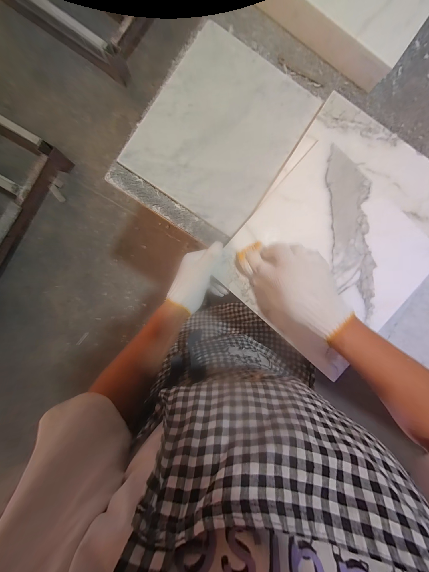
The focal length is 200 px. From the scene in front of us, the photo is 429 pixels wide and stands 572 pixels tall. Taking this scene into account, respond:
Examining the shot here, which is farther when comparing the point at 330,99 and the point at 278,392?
the point at 330,99

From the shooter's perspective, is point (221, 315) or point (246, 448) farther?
point (221, 315)

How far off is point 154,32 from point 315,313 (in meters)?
1.652

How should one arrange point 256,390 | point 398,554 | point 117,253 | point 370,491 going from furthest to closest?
point 117,253 > point 256,390 > point 370,491 > point 398,554

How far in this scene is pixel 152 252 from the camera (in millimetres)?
1205

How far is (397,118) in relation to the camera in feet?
1.289

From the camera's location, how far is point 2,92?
998 millimetres

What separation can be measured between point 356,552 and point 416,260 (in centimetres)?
42.5

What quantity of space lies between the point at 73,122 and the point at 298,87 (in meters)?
1.196

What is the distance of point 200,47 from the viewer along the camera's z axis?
367 mm

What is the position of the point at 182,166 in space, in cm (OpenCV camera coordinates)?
(-5.8, -21.2, 36.3)

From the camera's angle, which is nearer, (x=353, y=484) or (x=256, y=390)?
(x=353, y=484)

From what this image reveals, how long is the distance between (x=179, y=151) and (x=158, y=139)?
42 mm

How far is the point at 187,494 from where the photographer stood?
5.34 inches

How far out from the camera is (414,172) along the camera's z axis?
14.29 inches

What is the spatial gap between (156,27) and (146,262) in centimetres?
122.3

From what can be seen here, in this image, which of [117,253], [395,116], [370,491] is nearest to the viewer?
[370,491]

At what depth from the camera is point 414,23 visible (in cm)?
34.5

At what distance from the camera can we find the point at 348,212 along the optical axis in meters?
0.352

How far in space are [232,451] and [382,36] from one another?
0.629 meters

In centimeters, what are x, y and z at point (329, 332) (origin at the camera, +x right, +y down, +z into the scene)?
(15.0, 6.1, 26.8)

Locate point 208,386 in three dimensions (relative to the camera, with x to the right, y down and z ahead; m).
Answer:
(-0.007, 0.109, 0.223)

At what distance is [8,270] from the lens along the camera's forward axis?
3.317 ft
